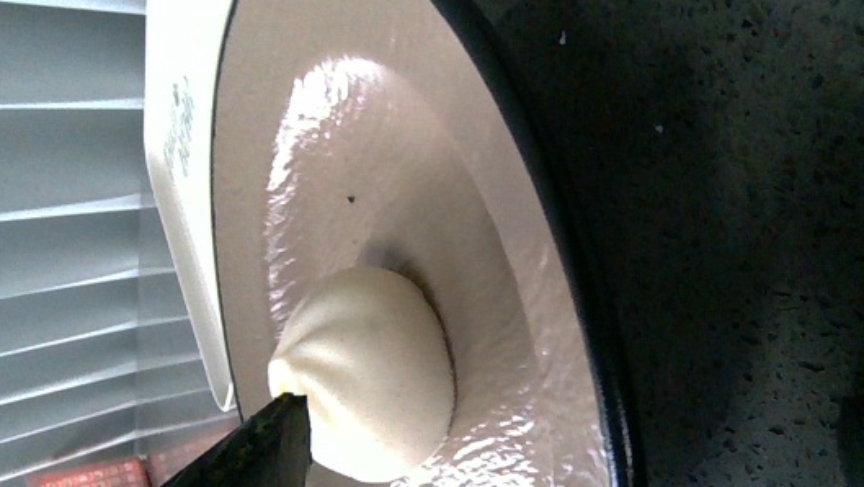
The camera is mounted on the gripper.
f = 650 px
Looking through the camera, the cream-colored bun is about 15.3 cm away.
